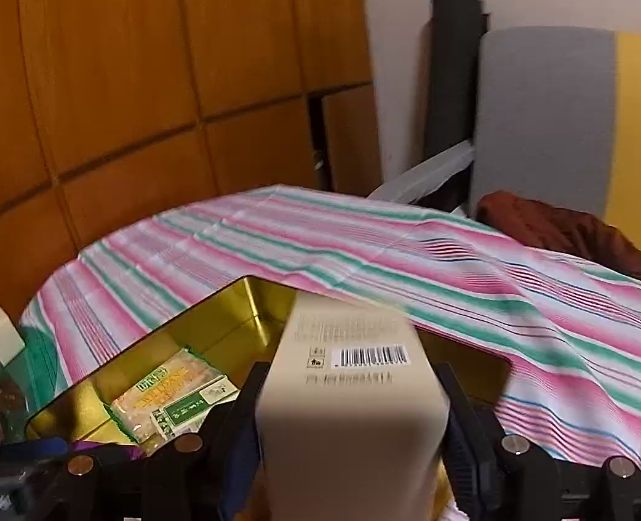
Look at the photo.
distance camera to the point at (314, 311) (inches) = 5.5
nearest pick (the point at (440, 137), the point at (157, 344)) = point at (157, 344)
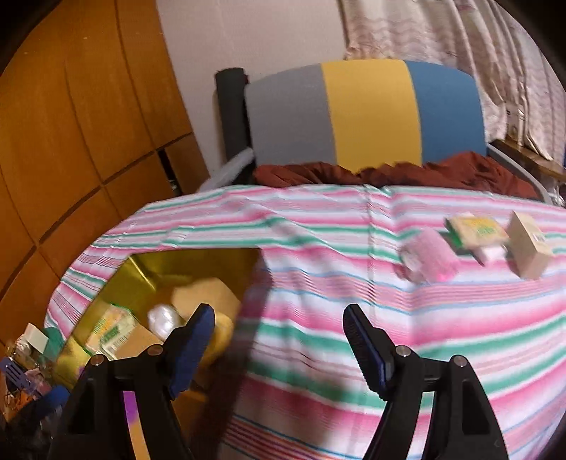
distance camera to the point at (307, 219) (inches) = 13.5
nearest pick (the point at (315, 88), the point at (322, 406)) = point at (322, 406)
